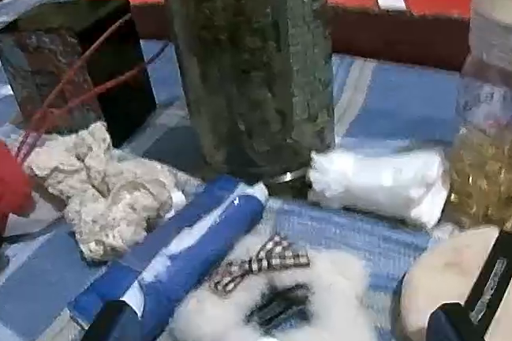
### If air were blown at the white roll from the photo's middle outward, which way would the white roll be pushed, left or right?
Right

### A vertical partition drawn in the image halfway between the beige powder puff and the white roll splits the picture in two. Which part holds the white roll: right or left?
Left

### From the point of view of a person staring straight into this camera, is the beige powder puff toward their right or left?
Left

